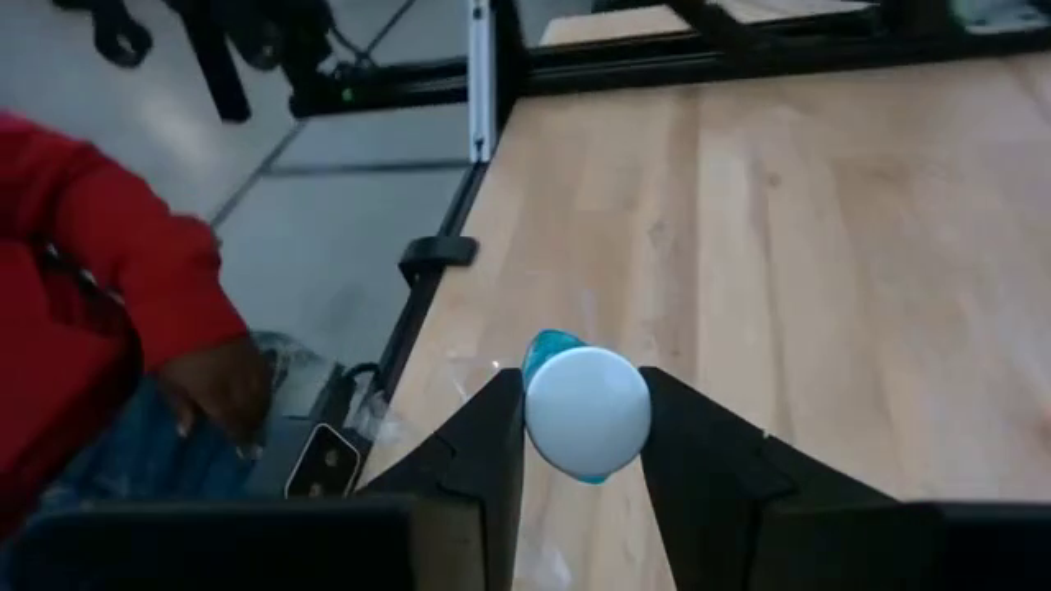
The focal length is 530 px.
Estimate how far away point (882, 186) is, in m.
0.367
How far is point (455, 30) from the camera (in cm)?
284.2
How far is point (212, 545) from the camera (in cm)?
3.6
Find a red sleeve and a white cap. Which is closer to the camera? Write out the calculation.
Red sleeve: pixel (78, 204), depth ≈ 40.6 cm
White cap: pixel (585, 393), depth ≈ 9.3 cm
Comparison: 9.3 < 40.6
Closer to the camera: white cap
